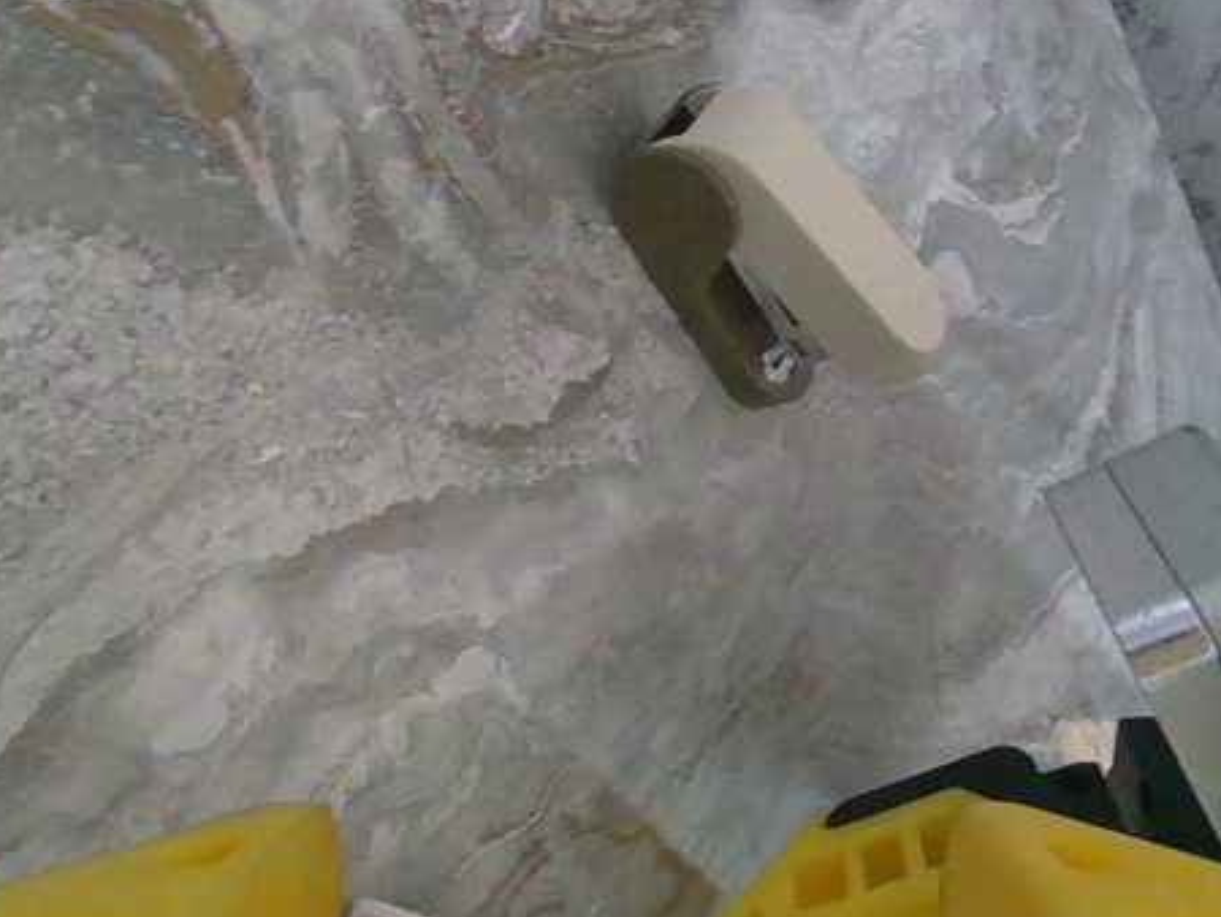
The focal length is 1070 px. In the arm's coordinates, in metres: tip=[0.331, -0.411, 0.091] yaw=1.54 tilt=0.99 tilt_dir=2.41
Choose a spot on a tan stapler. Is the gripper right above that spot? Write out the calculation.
Tan stapler: pixel (790, 245)
Spot straight below the gripper: (267, 817)
Gap right in the image ≈ 0.075 m
Gap up in the image ≈ 0.097 m
Image right, in the arm's axes = (cos(yaw), sin(yaw)) = (cos(1.54), sin(1.54)) = (0.031, 1.000)
Image up, in the arm's axes = (-sin(yaw), cos(yaw)) = (-1.000, 0.031)
Move = gap right * image right + gap up * image up = 0.075 * (0.031, 1.000) + 0.097 * (-1.000, 0.031) = (-0.095, 0.078) m
Target = tip + move = (0.331, -0.411) + (-0.095, 0.078) = (0.236, -0.333) m
Distance to move = sqrt((-0.095)^2 + 0.078^2) = 0.123 m
Lined up (within 0.02 m)? 0.123 >= 0.02, so no
